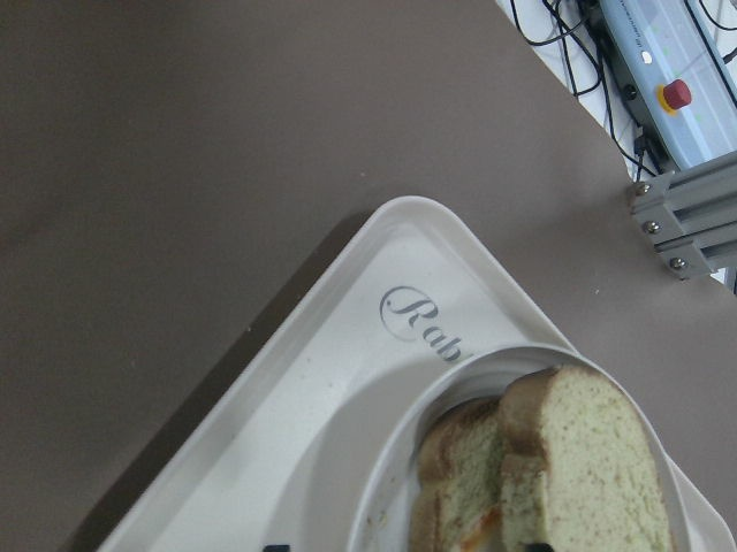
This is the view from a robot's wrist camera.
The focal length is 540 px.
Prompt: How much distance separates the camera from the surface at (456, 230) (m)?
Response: about 0.256m

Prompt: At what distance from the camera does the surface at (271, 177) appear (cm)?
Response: about 22.3cm

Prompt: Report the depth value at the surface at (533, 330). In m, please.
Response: about 0.276m

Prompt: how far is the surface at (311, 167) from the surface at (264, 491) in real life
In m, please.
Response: about 0.133m

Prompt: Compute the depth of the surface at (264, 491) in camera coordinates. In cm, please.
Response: about 19.2cm

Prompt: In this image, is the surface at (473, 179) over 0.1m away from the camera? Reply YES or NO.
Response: YES

